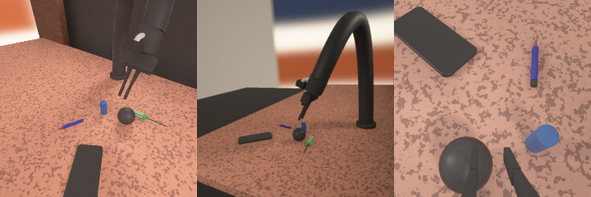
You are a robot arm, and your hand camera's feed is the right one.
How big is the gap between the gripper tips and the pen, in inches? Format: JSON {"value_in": 6.9}
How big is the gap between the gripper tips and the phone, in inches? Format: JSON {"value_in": 8.5}
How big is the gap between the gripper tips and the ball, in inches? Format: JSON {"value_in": 1.6}
